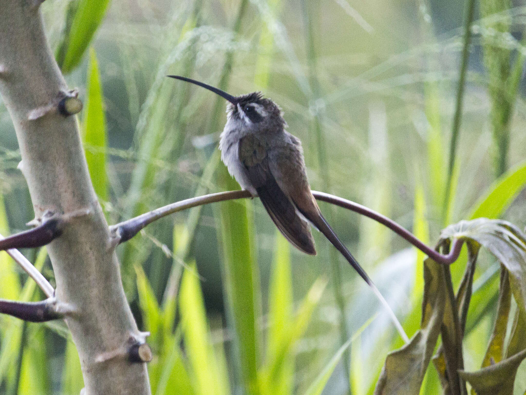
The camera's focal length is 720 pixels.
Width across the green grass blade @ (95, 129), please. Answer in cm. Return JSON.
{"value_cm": 1.1}
